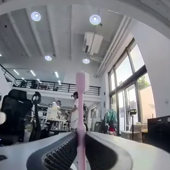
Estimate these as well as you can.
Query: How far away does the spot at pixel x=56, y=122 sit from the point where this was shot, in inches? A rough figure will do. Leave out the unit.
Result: 65
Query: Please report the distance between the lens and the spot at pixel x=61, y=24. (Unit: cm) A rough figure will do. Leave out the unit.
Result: 468
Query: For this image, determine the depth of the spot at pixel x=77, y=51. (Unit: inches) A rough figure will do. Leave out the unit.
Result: 260
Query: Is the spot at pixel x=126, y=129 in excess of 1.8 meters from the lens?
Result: yep
